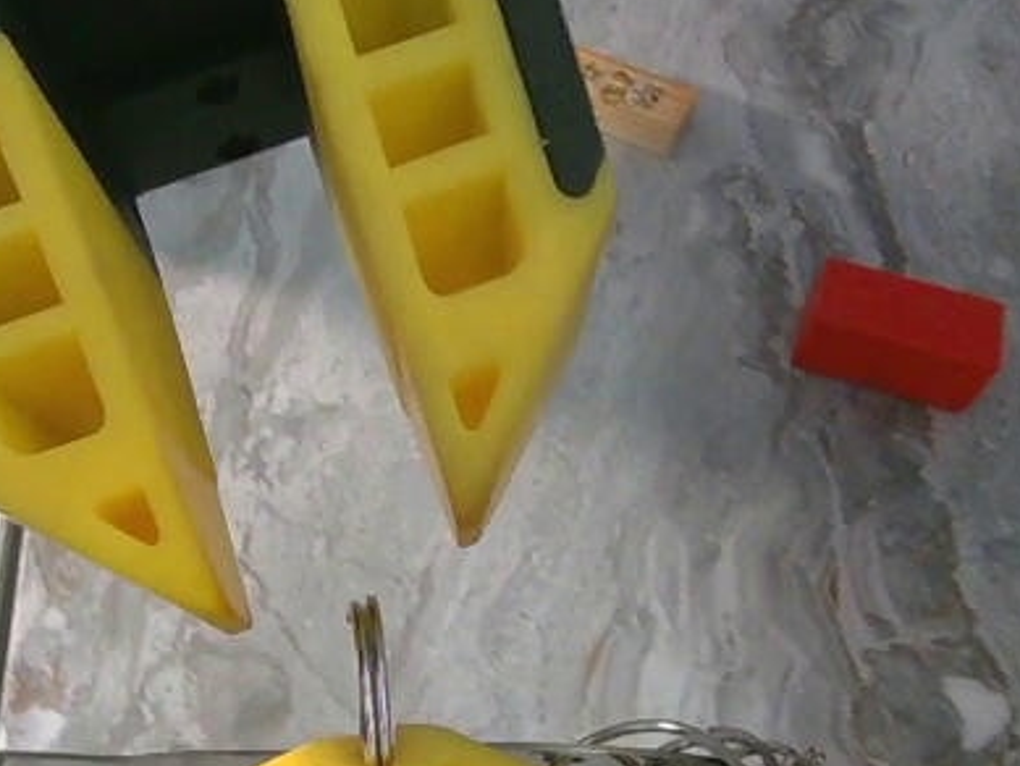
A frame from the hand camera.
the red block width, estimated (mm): 40
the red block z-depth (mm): 340
